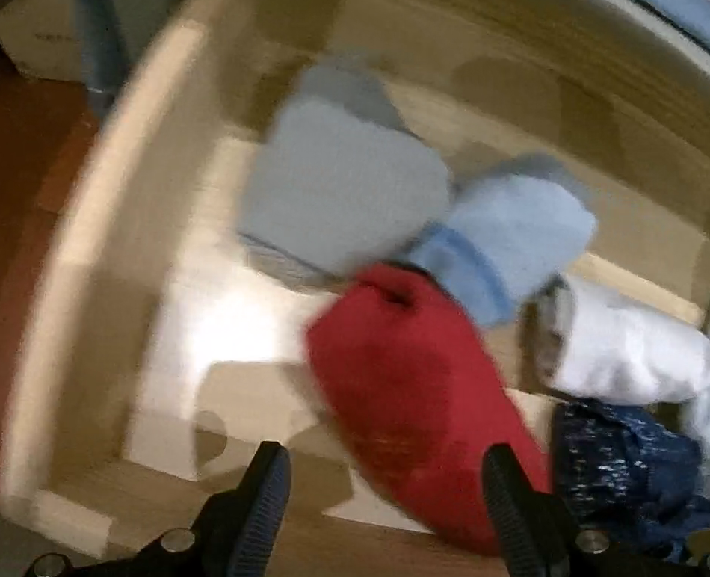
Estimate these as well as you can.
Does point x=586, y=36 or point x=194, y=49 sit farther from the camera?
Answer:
point x=586, y=36
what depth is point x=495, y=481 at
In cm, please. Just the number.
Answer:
9.4
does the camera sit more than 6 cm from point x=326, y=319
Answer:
yes
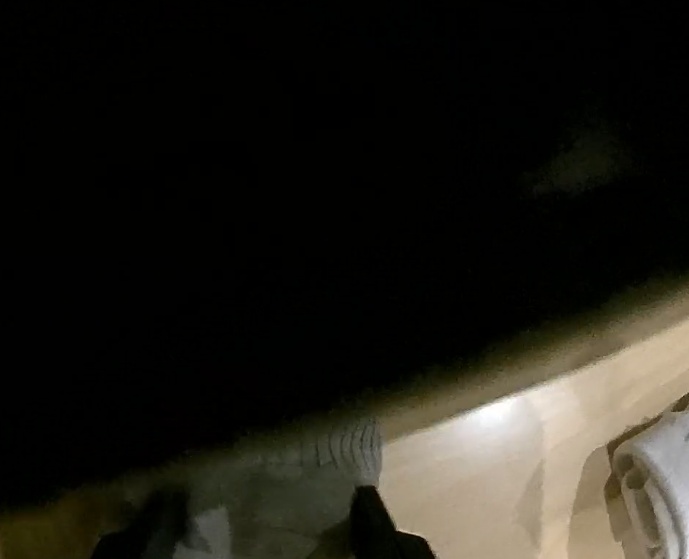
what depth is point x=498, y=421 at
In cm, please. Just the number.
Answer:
13.4
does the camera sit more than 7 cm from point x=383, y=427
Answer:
yes
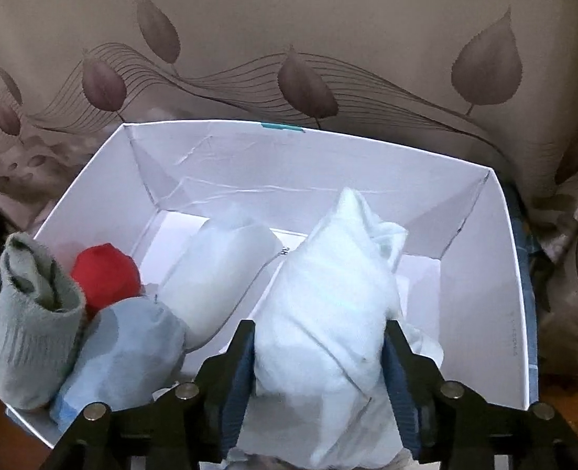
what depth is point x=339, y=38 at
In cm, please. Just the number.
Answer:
20.2
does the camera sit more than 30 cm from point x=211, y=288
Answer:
no
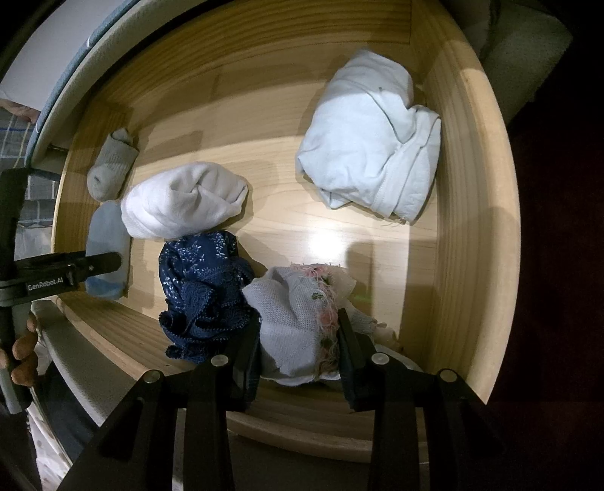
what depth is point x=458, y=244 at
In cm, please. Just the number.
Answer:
9.2
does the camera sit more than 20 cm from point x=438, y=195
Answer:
no
